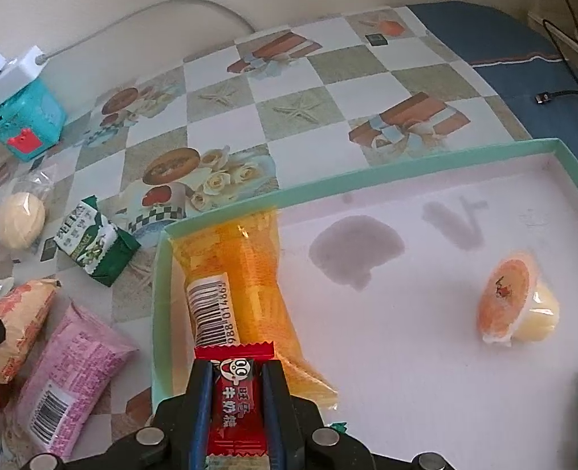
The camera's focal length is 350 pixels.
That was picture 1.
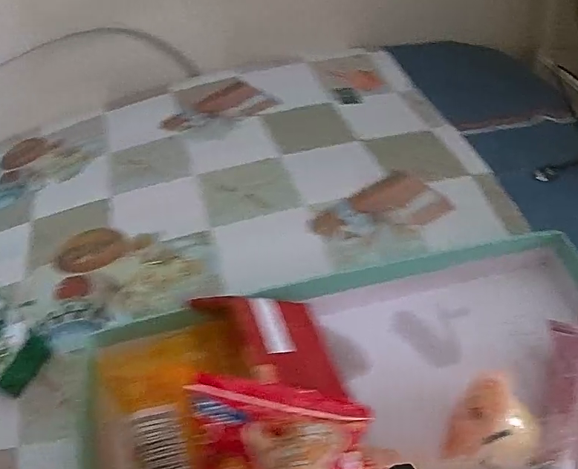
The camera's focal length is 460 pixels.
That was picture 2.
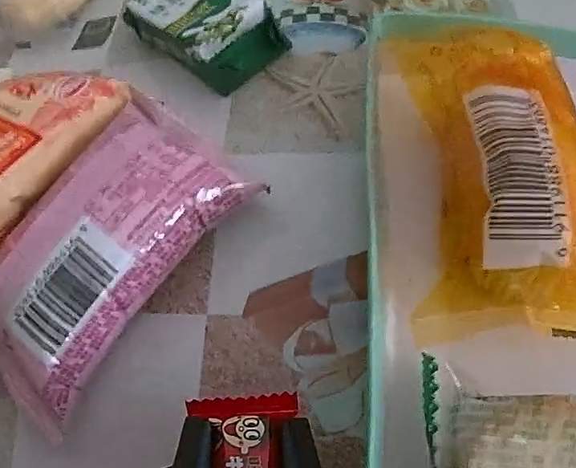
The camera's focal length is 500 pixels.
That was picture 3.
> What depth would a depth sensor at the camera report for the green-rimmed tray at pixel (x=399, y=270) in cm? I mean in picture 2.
Roughly 25 cm
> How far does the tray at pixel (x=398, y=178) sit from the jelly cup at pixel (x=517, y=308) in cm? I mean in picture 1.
Roughly 11 cm
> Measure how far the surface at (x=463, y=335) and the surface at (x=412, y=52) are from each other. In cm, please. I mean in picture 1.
Roughly 28 cm
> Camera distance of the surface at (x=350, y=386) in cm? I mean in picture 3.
Roughly 14 cm
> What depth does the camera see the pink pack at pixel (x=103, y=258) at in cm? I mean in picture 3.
Roughly 13 cm
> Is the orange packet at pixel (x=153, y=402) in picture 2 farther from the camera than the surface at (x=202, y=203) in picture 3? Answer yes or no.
Yes
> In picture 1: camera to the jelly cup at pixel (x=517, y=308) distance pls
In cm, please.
Roughly 14 cm
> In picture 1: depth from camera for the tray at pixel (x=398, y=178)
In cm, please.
Roughly 21 cm
